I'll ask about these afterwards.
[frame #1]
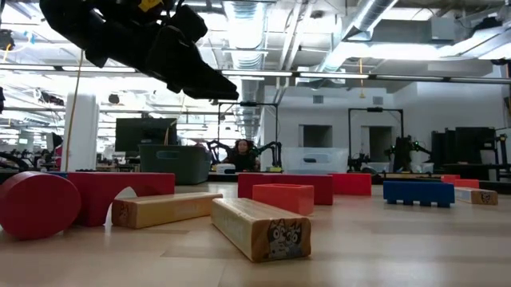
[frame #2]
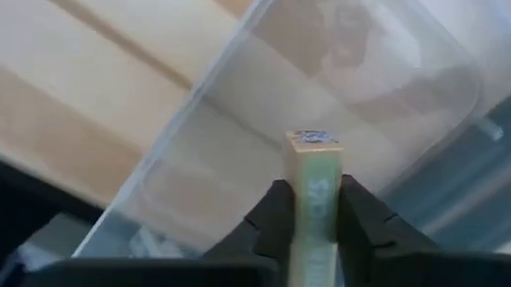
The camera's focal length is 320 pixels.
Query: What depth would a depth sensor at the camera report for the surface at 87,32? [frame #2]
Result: 14.6cm
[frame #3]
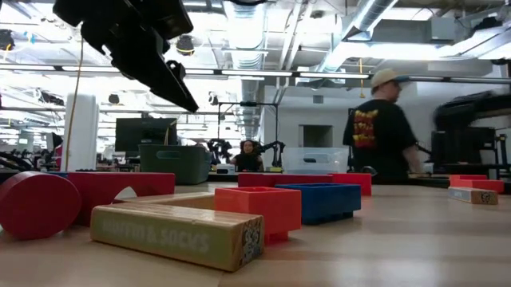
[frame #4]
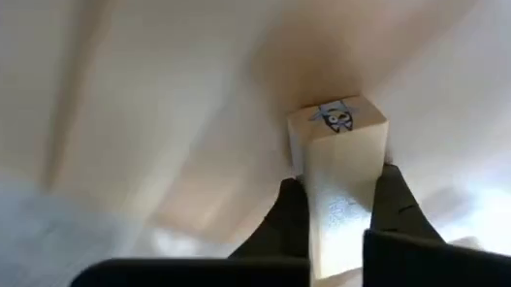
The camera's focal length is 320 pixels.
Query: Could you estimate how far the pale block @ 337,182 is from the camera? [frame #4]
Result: 9.3cm
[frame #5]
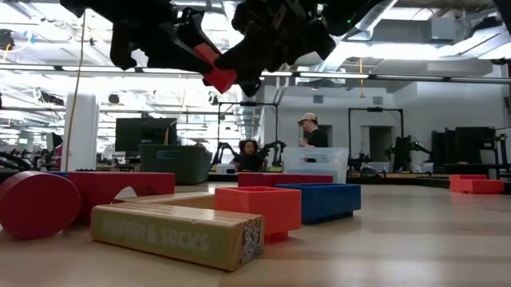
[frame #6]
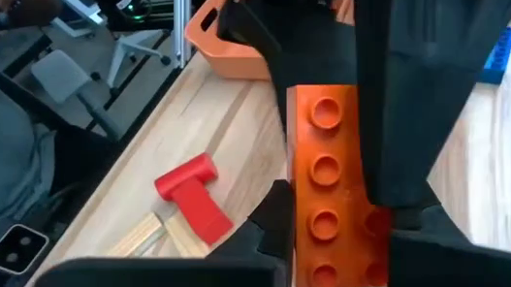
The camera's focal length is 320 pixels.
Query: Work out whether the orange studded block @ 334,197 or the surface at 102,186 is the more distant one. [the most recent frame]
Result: the surface at 102,186
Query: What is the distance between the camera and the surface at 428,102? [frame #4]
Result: 9.3cm
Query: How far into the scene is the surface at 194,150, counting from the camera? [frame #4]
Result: 10.9cm
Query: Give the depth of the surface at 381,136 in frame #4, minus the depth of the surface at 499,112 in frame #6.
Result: -19.4cm
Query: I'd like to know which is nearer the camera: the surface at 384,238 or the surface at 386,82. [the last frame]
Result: the surface at 386,82
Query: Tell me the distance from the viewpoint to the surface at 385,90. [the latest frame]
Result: 6.7cm
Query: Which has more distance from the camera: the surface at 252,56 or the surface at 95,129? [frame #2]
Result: the surface at 95,129
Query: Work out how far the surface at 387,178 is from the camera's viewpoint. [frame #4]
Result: 9.5cm
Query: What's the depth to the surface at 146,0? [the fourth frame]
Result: 7.8cm
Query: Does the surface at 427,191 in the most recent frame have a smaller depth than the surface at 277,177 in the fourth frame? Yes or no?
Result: yes
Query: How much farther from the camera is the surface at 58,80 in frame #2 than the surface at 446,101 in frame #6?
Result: 8.9cm
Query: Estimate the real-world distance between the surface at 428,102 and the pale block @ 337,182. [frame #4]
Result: 3.7cm
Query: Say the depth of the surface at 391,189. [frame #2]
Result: 19.4cm
